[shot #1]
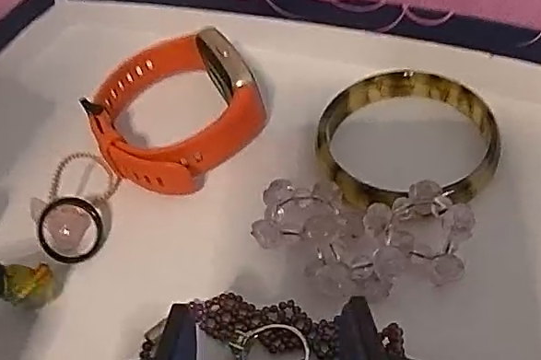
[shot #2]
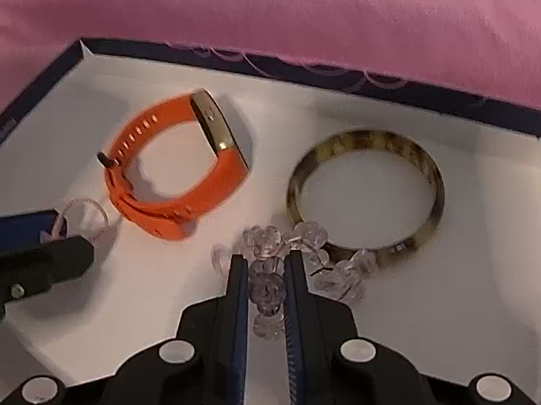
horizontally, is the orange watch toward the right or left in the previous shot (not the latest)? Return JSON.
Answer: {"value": "left"}
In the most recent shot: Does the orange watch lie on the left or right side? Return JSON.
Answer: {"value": "left"}
